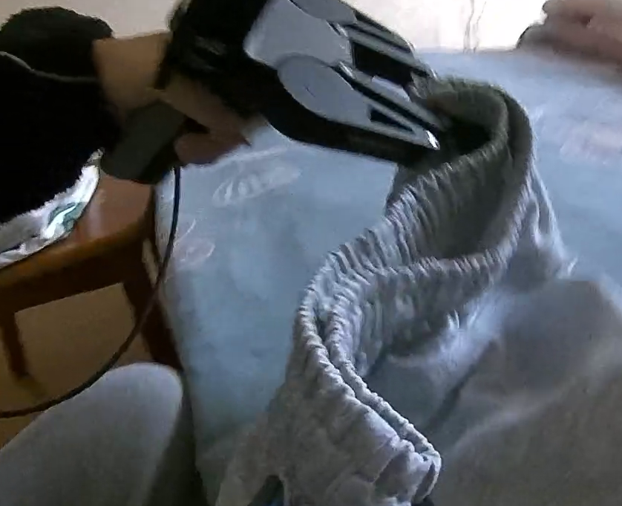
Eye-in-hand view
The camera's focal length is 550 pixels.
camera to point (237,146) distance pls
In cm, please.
Around 30.4 centimetres
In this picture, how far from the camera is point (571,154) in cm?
Around 61.1 centimetres
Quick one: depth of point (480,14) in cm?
Around 180.1 centimetres
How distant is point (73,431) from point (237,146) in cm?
Around 20.6 centimetres
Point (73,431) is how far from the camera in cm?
Around 32.3 centimetres
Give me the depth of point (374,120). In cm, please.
Around 26.3 centimetres
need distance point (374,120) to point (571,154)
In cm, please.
Around 45.1 centimetres
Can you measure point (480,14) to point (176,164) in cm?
Around 181.7 centimetres
